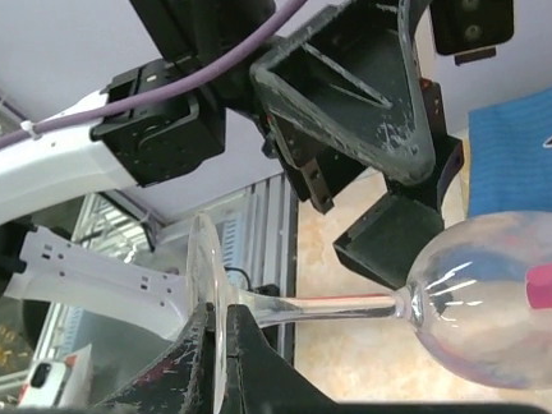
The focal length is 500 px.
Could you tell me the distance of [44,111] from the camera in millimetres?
740

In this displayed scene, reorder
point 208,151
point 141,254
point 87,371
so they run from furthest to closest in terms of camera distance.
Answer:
point 141,254 → point 87,371 → point 208,151

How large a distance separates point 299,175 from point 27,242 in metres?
0.319

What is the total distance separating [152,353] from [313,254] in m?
0.302

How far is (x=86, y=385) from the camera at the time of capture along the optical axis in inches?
30.77

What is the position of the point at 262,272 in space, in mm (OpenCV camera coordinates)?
(-20, 97, 734)

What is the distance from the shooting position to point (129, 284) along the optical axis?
0.517 meters

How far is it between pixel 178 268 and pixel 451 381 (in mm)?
489

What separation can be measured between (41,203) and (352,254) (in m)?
0.250

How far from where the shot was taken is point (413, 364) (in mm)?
538

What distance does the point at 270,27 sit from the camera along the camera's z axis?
273 millimetres

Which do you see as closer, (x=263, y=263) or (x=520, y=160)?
(x=520, y=160)

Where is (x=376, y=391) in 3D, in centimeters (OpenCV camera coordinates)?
(10.9, 20.2, 54.3)

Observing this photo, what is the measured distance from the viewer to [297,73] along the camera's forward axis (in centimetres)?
21.5

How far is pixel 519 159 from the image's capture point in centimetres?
58.5

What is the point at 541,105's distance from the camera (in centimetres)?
61.0

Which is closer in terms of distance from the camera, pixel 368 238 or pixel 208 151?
pixel 368 238

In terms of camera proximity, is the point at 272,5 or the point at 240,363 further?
the point at 272,5

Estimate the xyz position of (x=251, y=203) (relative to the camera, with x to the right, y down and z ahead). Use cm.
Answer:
(-4.2, -0.4, 83.7)

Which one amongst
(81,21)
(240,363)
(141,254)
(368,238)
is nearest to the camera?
(240,363)

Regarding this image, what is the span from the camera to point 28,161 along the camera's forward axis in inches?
13.74

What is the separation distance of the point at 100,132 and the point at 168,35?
0.080 metres

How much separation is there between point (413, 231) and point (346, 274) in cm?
38.9
